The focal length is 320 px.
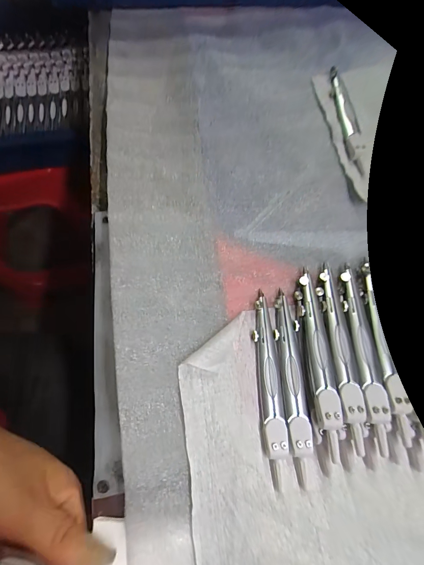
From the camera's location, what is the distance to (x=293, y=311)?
0.797 feet

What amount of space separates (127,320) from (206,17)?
34.5 cm

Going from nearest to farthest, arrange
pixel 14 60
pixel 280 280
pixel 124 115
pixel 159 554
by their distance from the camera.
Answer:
pixel 159 554 → pixel 280 280 → pixel 124 115 → pixel 14 60

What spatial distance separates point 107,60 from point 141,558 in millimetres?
403

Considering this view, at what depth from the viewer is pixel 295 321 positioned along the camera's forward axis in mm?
236

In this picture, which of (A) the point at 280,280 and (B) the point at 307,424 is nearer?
(B) the point at 307,424

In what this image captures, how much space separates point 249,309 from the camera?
0.792ft

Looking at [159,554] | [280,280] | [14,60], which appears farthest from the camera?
[14,60]

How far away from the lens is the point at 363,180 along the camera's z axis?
10.91 inches

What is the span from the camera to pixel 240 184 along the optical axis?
279mm

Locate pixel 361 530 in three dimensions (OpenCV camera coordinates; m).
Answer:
(0.092, 0.153, 0.197)

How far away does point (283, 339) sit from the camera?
0.762 feet

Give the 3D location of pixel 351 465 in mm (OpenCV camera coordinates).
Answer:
(90, 118, 205)

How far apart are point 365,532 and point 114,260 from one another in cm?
23.6

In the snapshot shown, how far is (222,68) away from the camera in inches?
12.15

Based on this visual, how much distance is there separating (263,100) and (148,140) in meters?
0.121

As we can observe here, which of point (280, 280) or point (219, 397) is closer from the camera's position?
point (219, 397)

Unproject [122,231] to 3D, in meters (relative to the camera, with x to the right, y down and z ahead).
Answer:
(-0.067, -0.038, 0.236)

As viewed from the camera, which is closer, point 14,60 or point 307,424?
point 307,424

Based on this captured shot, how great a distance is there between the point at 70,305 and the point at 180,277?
72.0 centimetres

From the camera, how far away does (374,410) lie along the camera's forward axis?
204mm

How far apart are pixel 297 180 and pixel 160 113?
14.4cm

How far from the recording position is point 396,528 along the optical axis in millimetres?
196
